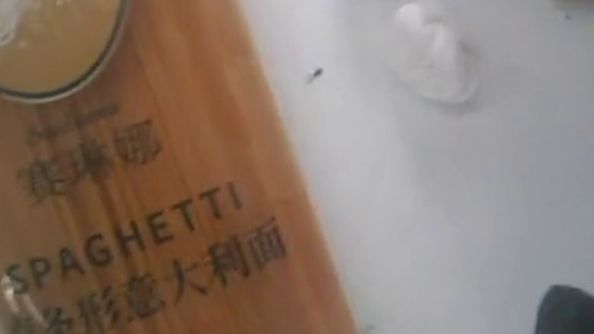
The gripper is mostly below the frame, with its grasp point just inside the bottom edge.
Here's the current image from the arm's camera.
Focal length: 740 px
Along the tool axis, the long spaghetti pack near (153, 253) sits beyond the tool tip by 54 millimeters.
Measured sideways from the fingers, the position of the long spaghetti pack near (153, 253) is 20 millimeters to the left.
